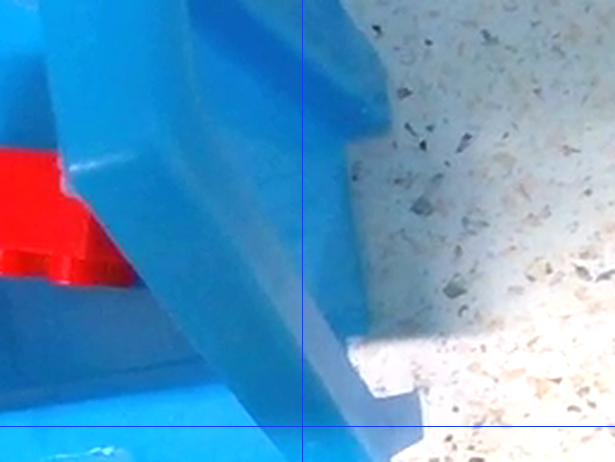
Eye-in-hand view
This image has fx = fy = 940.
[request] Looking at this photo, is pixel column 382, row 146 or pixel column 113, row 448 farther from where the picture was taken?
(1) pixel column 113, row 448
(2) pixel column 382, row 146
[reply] 2
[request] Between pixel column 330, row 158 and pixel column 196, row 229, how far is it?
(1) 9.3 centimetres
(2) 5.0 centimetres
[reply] 1
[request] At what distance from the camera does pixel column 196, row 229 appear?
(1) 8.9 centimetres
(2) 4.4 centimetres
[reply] 1
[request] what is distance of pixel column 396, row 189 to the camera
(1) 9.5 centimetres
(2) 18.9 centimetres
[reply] 2
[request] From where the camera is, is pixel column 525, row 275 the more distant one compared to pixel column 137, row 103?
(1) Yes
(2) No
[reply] 1
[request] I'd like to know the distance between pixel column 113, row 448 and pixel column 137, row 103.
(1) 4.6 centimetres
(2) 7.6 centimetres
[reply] 2
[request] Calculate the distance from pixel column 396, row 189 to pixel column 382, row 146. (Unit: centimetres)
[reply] 0.9 centimetres.
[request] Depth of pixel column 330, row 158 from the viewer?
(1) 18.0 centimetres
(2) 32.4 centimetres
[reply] 1
